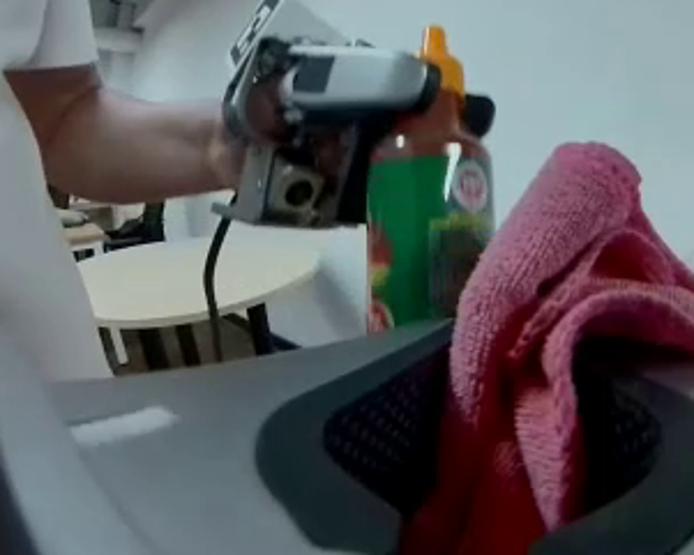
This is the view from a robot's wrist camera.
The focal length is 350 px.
closest to lens, point (356,236) or the bottle seen at (427,206): The bottle seen at (427,206).
closest to lens, point (432,1) or point (367,24): Point (432,1).
closest to lens, point (215,17) or point (466,222): Point (466,222).
